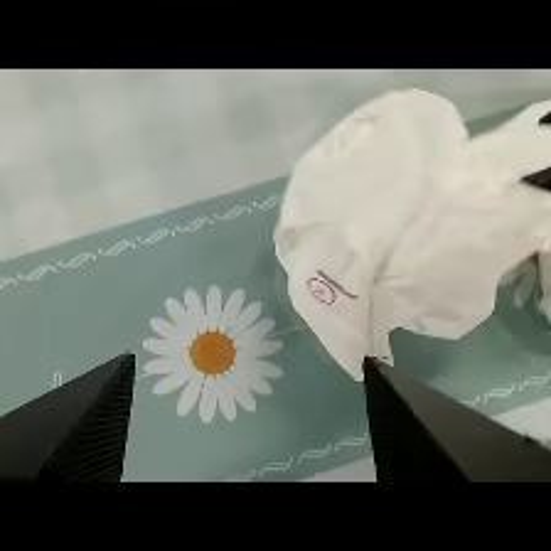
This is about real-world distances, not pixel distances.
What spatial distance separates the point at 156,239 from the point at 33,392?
16.3cm

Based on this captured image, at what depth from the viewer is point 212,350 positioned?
50.1 centimetres

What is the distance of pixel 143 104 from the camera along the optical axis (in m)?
0.506

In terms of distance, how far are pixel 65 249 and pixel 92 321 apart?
64 mm

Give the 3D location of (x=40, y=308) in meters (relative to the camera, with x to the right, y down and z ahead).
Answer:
(-0.181, 0.020, 0.493)

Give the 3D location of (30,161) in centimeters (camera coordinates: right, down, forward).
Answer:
(-19.0, -10.4, 49.7)

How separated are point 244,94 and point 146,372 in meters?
0.253

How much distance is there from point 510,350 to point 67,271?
389 millimetres

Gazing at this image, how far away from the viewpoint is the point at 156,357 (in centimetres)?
49.7

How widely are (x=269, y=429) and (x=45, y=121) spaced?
0.322 m

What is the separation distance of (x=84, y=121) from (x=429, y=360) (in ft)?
1.182

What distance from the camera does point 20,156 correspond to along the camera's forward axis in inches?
19.54

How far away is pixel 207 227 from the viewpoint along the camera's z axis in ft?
1.657

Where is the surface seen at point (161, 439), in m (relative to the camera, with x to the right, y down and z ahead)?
(-0.080, 0.130, 0.496)

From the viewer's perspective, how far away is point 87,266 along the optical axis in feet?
1.629

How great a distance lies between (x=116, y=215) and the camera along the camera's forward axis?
50.0 centimetres

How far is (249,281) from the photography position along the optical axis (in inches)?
19.87

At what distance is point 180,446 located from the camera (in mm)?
498
